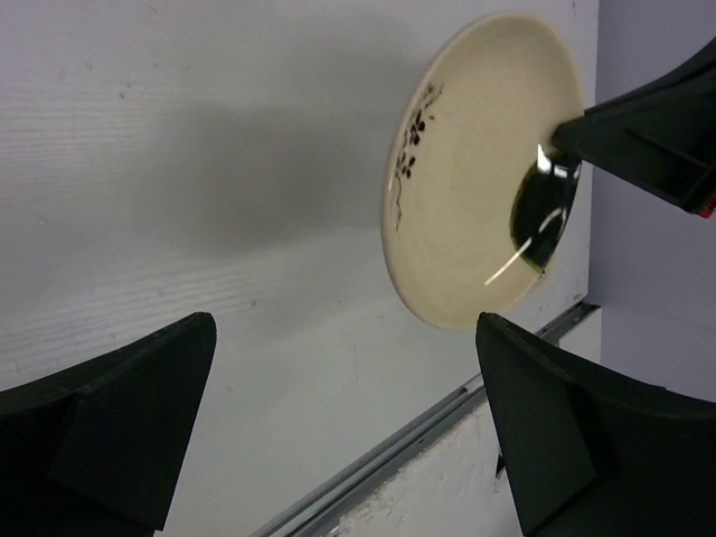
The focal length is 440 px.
does the surface at 21,257 exceed 40 centimetres in distance from the camera -> No.
How far away from the viewer does the surface at 511,467 sit? Reply in plain English. -> It's 11.7 centimetres away.
Nearer to camera: the surface at 387,404, or the surface at 526,391? Reply in plain English. -> Looks like the surface at 526,391.
